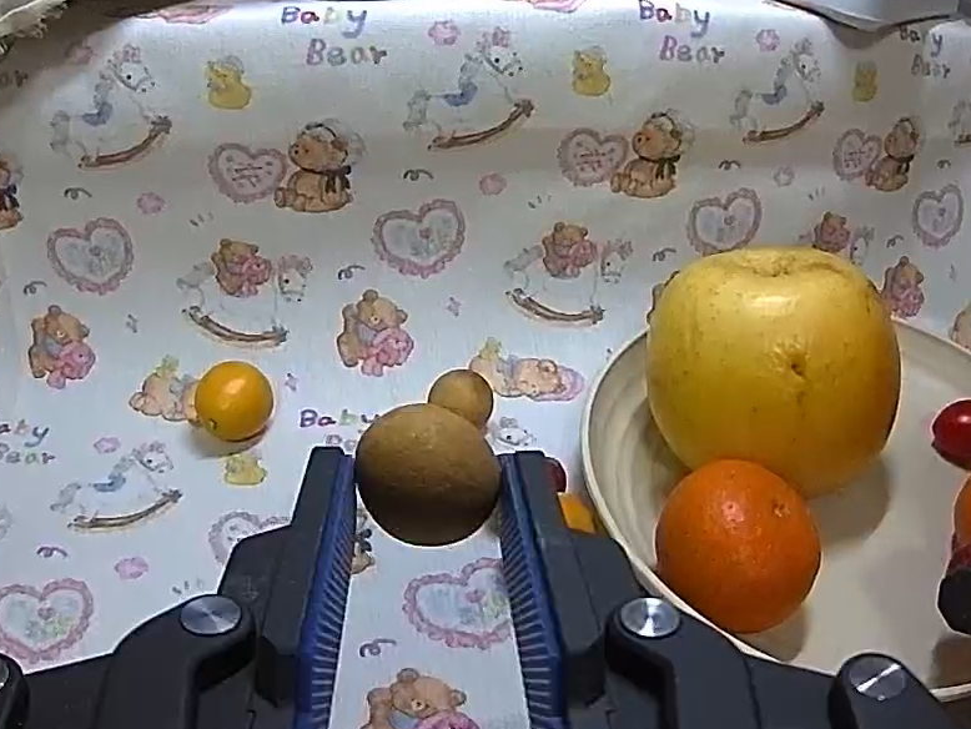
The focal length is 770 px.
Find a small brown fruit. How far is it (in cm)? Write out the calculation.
Pixel: (424, 467)
Endpoints: (428, 403), (428, 544)
Span in pixels = 544 - 403 = 141 px
Real span ≈ 2.3 cm
Depth = focal length * real span / span in pixels = 770 * 2.3 / 141 = 12.6 cm
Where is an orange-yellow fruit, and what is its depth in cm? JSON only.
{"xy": [736, 534], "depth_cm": 17.7}
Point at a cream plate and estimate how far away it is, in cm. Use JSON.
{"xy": [890, 529], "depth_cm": 21.5}
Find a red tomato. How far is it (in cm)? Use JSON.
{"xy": [966, 428], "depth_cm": 23.5}
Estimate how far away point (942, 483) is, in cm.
23.0
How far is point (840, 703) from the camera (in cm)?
6.3
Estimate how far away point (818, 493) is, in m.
0.212
